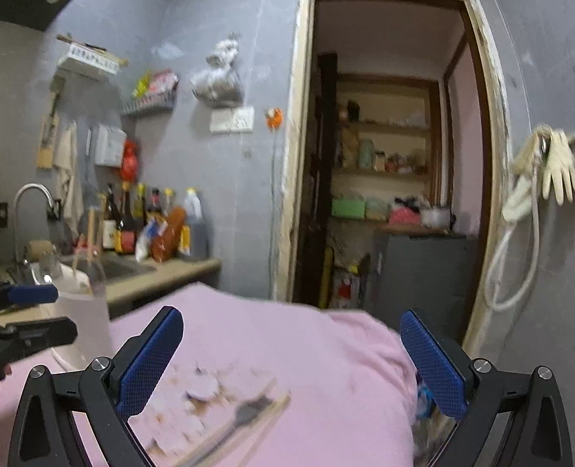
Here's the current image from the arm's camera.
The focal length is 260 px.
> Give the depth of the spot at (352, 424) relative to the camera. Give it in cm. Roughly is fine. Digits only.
23
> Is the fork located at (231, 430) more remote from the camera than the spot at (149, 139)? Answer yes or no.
No.
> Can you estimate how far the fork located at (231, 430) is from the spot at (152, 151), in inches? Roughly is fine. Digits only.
43
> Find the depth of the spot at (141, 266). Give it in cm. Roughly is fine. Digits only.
74
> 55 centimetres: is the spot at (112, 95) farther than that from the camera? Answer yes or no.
Yes.
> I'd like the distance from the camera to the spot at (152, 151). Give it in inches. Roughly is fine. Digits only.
39
